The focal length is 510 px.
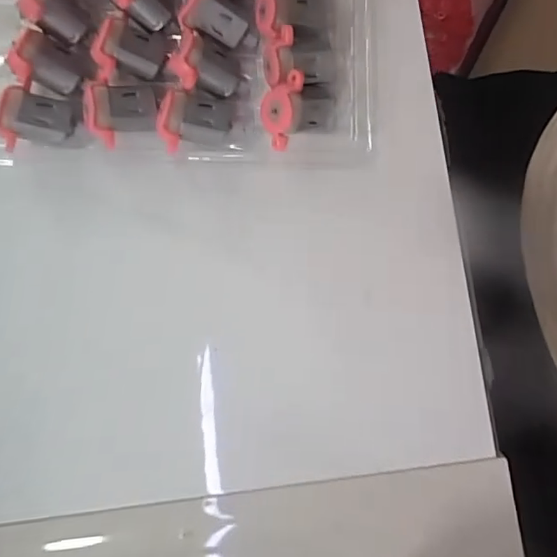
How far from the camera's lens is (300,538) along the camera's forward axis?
0.228 metres

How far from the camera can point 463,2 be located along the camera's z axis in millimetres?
962

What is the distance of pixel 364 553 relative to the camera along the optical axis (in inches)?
8.94

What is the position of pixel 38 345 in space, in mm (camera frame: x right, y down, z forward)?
(-103, 24, 239)

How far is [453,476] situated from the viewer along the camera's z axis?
0.225m

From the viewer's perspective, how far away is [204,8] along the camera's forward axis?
0.196 metres

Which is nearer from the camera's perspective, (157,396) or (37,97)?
(37,97)

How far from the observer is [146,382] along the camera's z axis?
0.776ft

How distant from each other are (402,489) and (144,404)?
4.35 inches

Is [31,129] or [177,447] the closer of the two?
[31,129]

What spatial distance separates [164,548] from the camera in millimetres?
230

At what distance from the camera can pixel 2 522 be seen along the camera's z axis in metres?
0.229

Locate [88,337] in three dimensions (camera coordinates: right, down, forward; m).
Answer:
(-0.082, 0.020, 0.239)

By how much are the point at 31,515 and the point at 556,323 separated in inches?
12.74

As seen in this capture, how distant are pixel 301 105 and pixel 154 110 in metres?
0.064

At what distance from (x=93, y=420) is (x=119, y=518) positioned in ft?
0.123

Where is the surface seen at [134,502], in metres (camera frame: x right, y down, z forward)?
(-0.055, 0.081, 0.229)

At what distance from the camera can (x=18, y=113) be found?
20.1 centimetres

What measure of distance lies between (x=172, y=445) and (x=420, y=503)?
0.336 feet

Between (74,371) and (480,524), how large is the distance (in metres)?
0.176
